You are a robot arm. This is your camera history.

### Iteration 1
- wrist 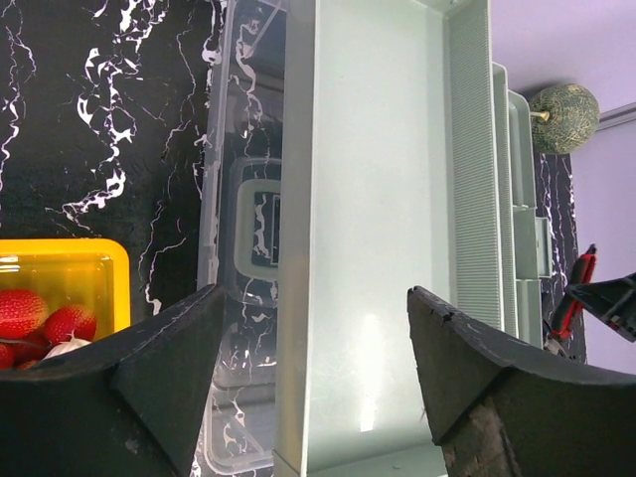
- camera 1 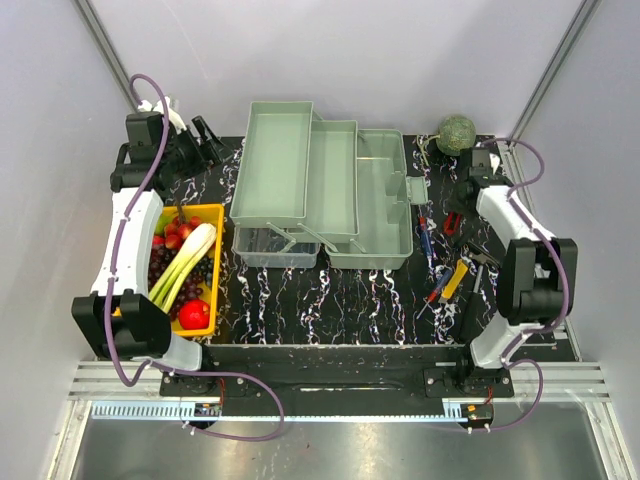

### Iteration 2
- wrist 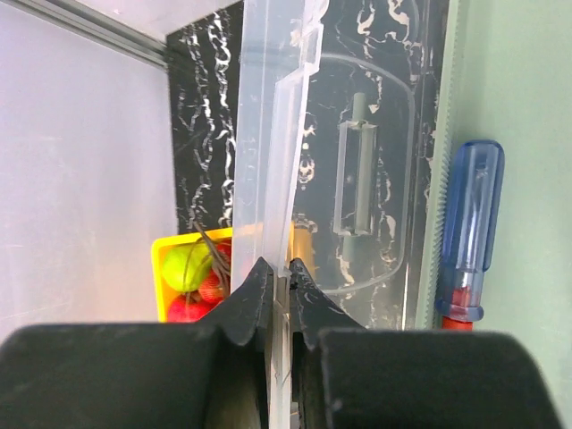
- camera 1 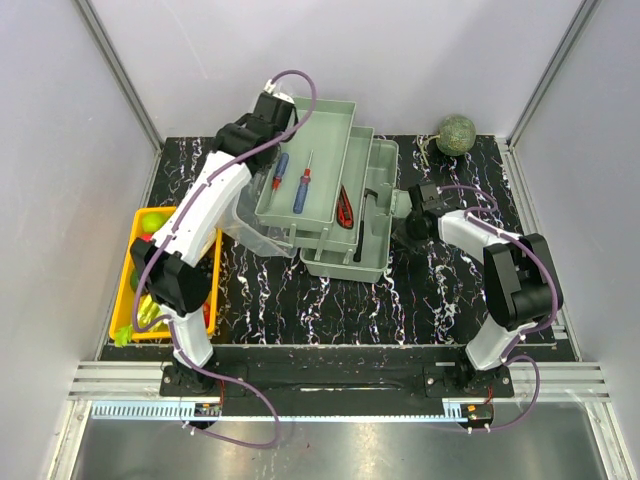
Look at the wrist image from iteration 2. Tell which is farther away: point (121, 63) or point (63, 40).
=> Point (121, 63)
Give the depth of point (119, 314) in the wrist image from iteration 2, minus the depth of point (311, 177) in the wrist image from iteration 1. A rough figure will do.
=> 0.31 m
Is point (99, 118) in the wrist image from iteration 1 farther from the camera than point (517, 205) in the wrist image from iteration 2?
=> Yes
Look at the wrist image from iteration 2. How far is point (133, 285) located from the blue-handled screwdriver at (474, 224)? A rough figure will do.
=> Approximately 0.51 m
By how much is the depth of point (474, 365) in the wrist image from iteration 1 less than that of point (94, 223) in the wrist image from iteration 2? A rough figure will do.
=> 0.41 m
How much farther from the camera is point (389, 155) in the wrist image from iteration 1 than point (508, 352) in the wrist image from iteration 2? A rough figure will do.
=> 0.27 m
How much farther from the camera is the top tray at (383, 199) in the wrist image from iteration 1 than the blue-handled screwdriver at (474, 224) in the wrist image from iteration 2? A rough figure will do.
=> 0.11 m
